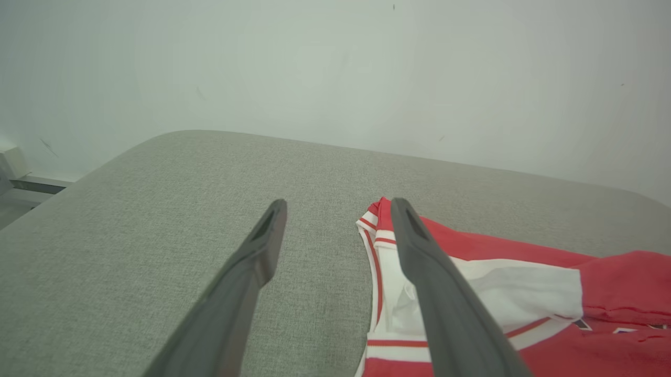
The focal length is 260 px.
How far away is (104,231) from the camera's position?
0.230m

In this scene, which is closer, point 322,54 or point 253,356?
point 253,356

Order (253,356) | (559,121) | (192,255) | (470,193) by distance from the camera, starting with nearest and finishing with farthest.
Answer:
(253,356) → (192,255) → (470,193) → (559,121)

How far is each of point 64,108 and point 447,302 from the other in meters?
0.913

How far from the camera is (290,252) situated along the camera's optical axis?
229mm

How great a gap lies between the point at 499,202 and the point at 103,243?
456 millimetres

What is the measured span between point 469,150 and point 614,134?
1.229ft

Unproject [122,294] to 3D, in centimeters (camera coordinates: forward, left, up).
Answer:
(18.4, 16.1, -7.2)

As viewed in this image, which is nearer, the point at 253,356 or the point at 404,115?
the point at 253,356

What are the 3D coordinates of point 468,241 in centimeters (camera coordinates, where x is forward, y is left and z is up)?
(25.1, -13.2, -4.3)

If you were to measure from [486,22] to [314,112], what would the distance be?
0.400m

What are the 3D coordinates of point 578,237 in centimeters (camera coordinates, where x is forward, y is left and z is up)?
(30.3, -30.3, -4.8)

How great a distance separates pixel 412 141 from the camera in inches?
24.93

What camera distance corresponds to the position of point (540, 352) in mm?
173

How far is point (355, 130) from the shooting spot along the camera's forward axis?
0.621m

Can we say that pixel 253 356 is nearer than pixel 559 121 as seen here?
Yes

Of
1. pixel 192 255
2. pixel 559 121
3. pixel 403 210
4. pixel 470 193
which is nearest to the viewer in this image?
pixel 403 210

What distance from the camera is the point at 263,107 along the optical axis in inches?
23.38

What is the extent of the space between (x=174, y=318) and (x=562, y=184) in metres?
0.617

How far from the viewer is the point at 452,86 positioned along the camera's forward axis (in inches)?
22.21

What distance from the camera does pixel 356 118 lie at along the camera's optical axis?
606mm

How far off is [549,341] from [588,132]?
2.301ft

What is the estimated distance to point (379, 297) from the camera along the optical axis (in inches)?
8.03
